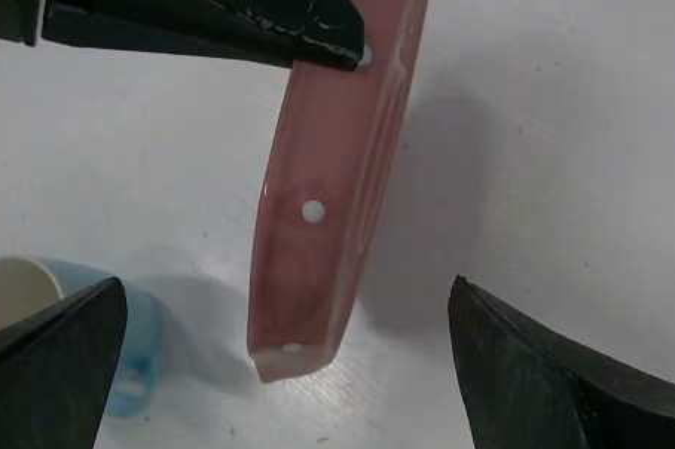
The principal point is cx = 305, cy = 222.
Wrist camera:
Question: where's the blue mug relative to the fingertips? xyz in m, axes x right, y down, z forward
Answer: -0.159, 0.017, 0.178

